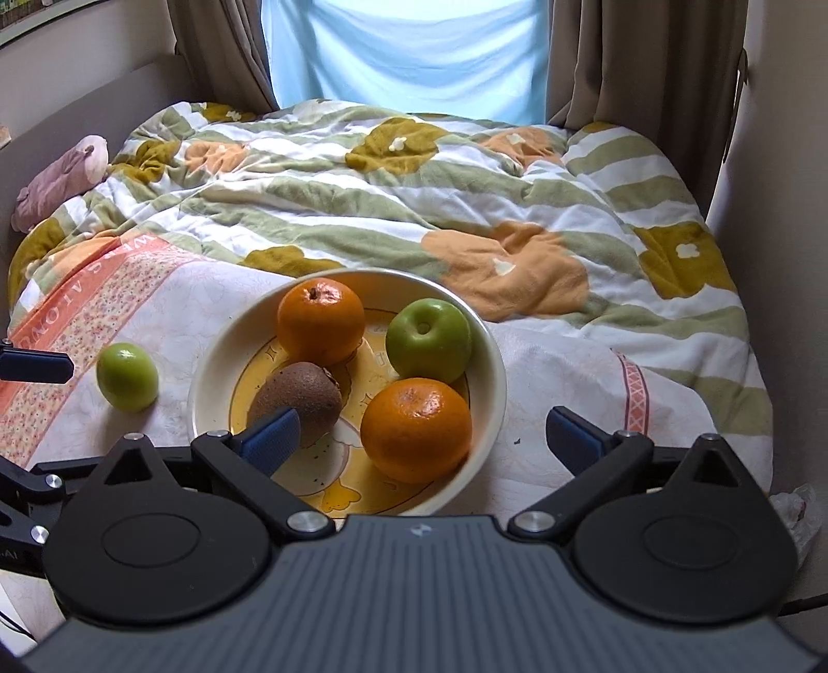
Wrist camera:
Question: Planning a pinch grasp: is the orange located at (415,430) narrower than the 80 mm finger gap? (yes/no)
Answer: Yes

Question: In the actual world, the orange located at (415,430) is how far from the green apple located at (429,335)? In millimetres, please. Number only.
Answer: 61

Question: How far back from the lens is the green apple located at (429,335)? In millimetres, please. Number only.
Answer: 221

